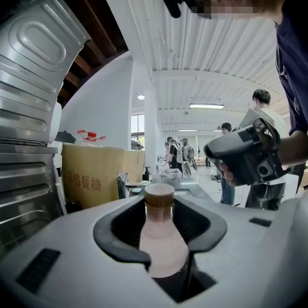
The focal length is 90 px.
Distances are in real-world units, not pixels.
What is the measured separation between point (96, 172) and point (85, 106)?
4.454ft

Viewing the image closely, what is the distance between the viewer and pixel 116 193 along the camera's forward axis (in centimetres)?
48.7

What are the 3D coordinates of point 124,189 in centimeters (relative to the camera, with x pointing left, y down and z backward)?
(14.9, 17.8, -42.5)

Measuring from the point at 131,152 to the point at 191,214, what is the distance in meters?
0.556

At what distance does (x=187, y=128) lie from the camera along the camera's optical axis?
14.486ft

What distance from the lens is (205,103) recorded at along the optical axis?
242.4 centimetres

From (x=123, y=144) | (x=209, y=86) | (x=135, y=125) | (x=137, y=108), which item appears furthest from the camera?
(x=135, y=125)

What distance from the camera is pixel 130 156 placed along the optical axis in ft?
1.915

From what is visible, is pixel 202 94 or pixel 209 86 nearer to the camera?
pixel 209 86

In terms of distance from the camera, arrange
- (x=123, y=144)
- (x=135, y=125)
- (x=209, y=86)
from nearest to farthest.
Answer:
(x=123, y=144), (x=209, y=86), (x=135, y=125)

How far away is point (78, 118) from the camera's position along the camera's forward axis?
1.203 metres

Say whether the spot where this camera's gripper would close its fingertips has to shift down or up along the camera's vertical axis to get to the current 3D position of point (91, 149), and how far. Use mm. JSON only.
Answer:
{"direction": "up", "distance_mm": 75}

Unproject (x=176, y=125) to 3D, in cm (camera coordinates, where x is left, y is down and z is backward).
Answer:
(-117.1, -150.0, -450.9)

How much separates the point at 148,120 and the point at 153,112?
0.196 metres

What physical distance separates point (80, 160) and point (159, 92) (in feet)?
9.189

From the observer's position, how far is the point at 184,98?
2726 millimetres

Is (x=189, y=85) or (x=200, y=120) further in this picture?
(x=200, y=120)

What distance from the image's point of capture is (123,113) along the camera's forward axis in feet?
3.569

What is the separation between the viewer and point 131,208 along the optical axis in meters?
0.084

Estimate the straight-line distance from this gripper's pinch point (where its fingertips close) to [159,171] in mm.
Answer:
1501

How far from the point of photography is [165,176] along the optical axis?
4.359 ft

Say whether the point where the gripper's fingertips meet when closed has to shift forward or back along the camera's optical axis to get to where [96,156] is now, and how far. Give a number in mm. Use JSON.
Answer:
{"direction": "forward", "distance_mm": 381}

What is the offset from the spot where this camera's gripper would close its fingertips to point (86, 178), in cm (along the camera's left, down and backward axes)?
(44.4, 10.8, -39.0)

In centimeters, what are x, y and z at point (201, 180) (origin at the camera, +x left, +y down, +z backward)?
(-204.3, 116.3, -350.8)

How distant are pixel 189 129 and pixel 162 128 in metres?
1.394

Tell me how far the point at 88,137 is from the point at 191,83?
8.793 feet

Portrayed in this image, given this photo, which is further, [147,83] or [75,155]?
[147,83]
